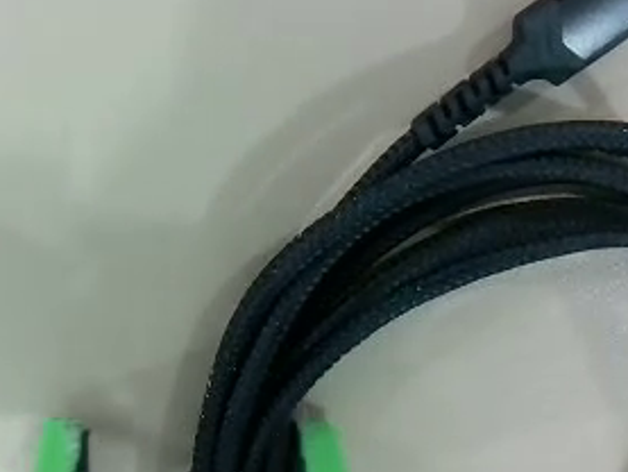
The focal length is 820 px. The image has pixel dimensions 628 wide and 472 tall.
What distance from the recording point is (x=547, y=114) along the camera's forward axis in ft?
0.461

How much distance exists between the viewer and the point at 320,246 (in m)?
0.131

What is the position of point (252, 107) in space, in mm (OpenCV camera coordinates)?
(-10, -21, 135)

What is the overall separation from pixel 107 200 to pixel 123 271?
0.013 metres

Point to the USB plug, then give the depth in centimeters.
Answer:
(606, 1), 12.9 centimeters

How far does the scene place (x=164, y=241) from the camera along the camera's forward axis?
0.141 m

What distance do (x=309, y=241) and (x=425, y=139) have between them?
2.6 centimetres

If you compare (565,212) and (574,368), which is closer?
(565,212)

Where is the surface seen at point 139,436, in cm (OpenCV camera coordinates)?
(-3.3, 3.9, 15.4)

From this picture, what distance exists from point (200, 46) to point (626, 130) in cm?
7.3

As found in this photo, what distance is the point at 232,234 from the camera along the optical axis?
0.142 m

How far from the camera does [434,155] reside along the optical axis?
0.438ft

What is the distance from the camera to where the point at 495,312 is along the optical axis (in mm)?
152

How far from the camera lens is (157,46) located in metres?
0.129

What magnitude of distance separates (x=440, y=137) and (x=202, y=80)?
4.1cm

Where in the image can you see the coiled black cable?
(531, 334)

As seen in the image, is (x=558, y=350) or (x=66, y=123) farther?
(x=558, y=350)

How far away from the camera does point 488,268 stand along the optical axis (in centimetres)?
13.7
